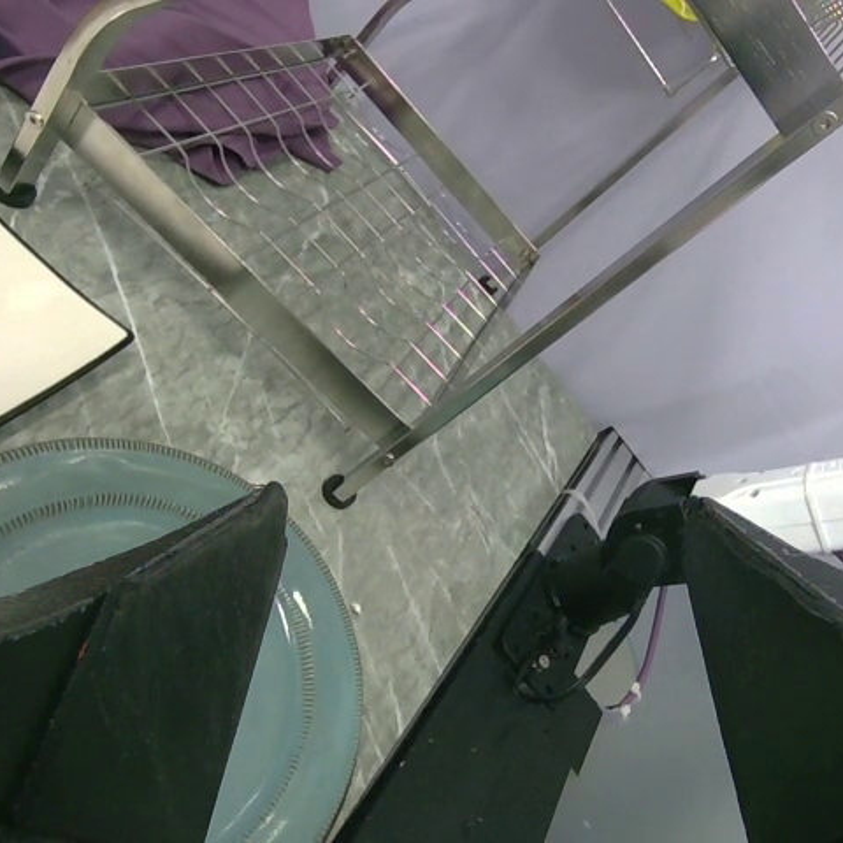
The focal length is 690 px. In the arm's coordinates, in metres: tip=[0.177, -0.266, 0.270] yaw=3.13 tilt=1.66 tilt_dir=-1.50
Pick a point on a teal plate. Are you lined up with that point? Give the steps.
Teal plate: pixel (39, 510)
Where the gripper would land if it went straight down: (48, 788)
Offset right in the image ≈ -0.060 m
Offset up in the image ≈ 0.090 m
Image right, in the arm's axes = (cos(yaw), sin(yaw)) = (cos(3.13), sin(3.13)) = (-1.000, 0.012)
Image up, in the arm's axes = (-sin(yaw), cos(yaw)) = (-0.012, -1.000)
Move = offset right × image right + offset up × image up = -0.060 × (-1.000, 0.012) + 0.090 × (-0.012, -1.000) = (0.059, -0.091) m
New position = tip + move = (0.177, -0.266) + (0.059, -0.091) = (0.236, -0.357) m
Distance to move = √(0.059² + (-0.091)²) = 0.108 m
Lined up (within 0.02 m)? 0.108 ≥ 0.02, so no
